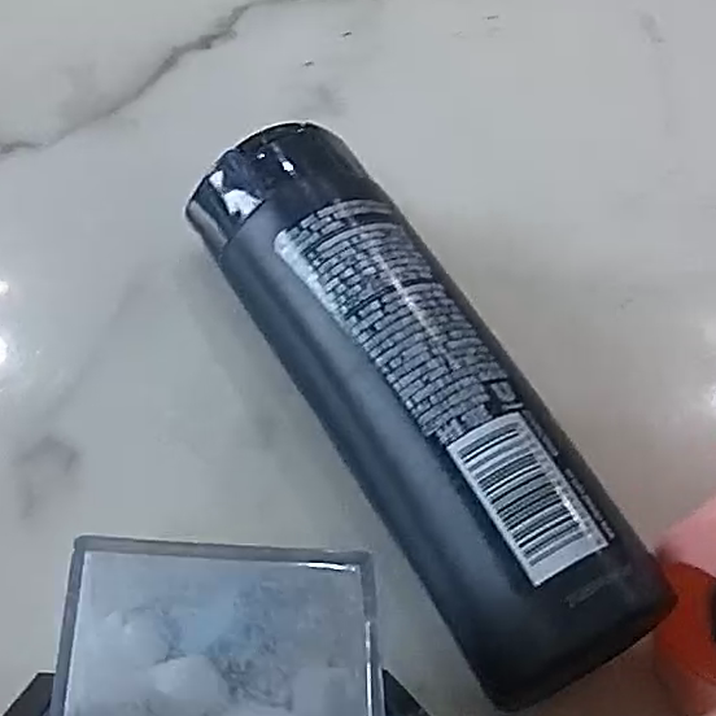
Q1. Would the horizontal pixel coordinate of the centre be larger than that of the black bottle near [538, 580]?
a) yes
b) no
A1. b

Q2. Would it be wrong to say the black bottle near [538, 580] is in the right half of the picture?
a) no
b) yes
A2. a

